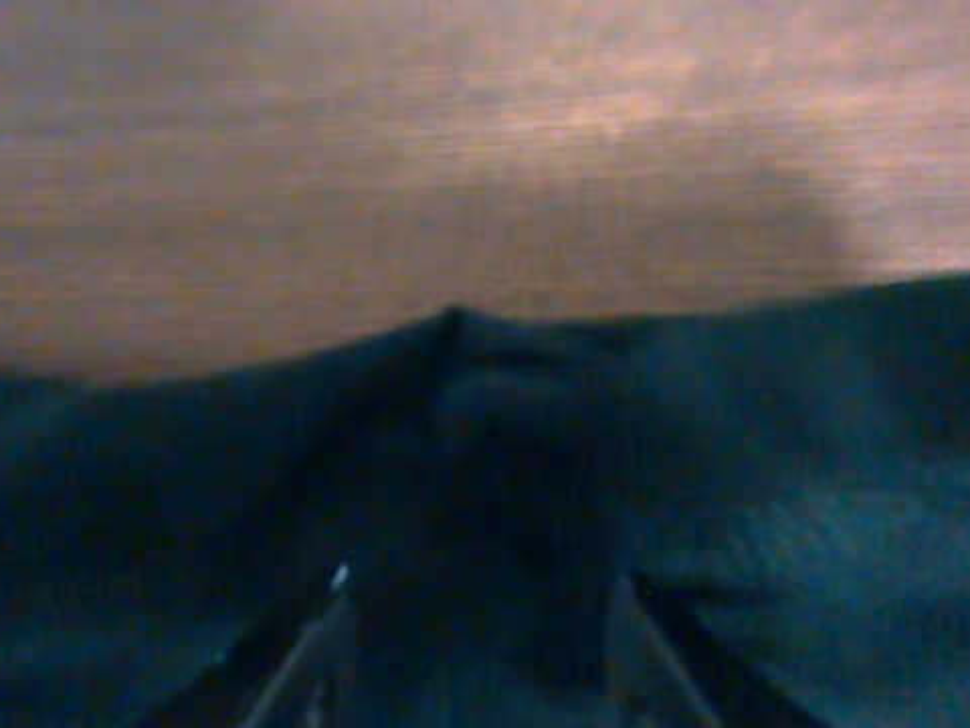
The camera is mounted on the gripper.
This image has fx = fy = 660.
Operator: how much further does the gripper need to advance to be level with the dark fabric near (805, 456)
Robot: 2.1cm
Operator: Figure out if the end effector must move up or down in its own image frame to point at the dark fabric.
Robot: up
Operator: How far left or right should I steer the arm to line up with the dark fabric?
Robot: 5.4cm to the right
